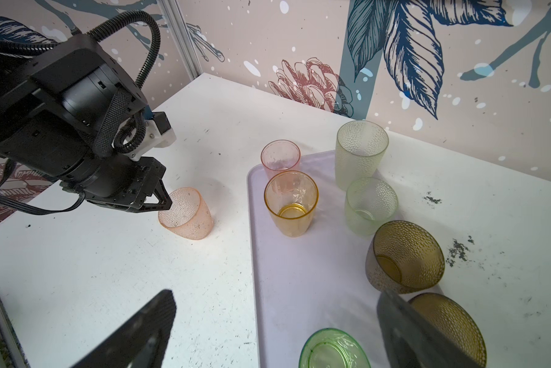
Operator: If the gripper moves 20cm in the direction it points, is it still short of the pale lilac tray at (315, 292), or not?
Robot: no
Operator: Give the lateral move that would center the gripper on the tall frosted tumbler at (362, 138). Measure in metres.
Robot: right: 0.162m
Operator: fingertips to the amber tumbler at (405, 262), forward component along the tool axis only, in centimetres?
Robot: 15.9cm
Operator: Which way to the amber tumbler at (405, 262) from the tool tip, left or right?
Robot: right
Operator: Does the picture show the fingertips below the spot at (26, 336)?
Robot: no
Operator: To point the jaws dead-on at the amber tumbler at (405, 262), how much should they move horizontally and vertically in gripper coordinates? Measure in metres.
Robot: right: 0.194m, then down: 0.152m
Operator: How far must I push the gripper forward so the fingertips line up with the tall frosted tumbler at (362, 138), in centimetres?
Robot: 30.9cm
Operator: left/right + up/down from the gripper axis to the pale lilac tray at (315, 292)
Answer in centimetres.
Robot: right: 6.3cm, then down: 20.2cm
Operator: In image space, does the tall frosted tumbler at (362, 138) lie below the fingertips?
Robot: no
